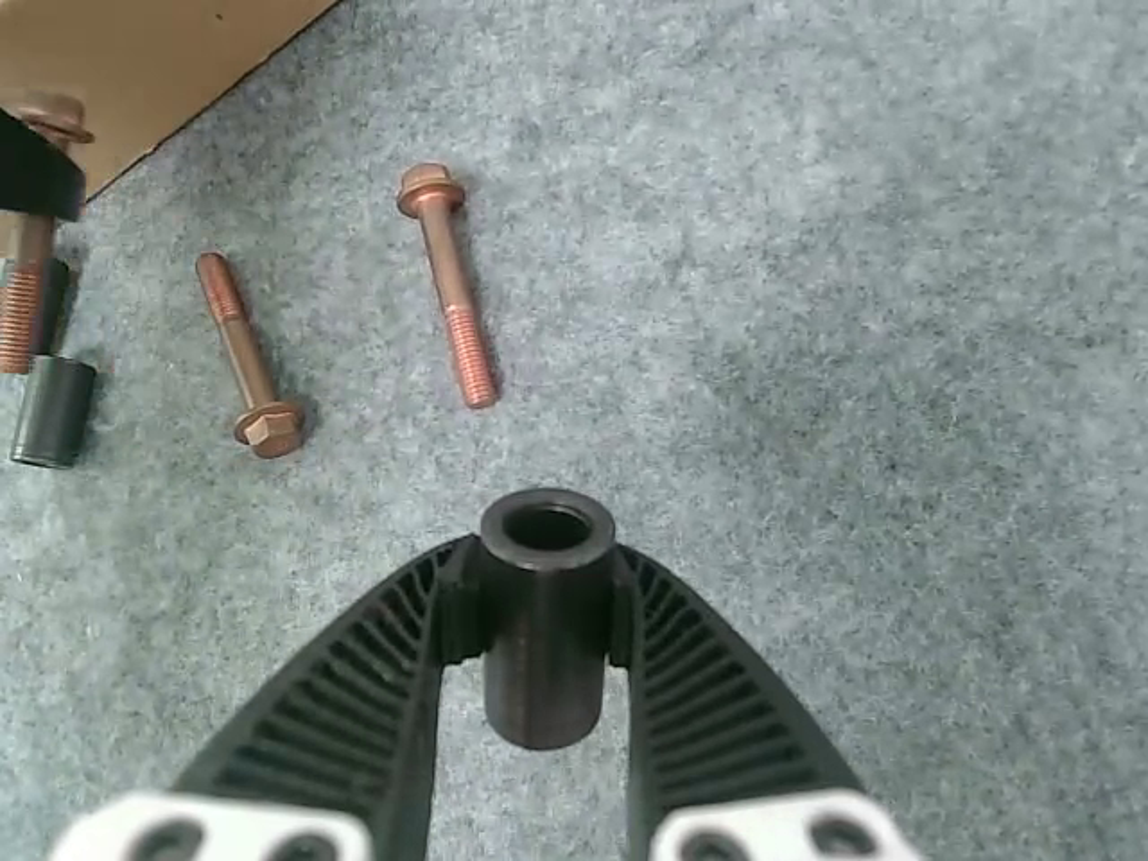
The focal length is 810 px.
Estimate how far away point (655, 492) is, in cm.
22.0
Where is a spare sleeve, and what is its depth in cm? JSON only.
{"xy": [52, 409], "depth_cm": 25.4}
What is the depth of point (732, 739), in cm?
8.9
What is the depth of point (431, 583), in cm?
12.0
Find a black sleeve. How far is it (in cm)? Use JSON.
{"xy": [542, 628], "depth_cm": 11.7}
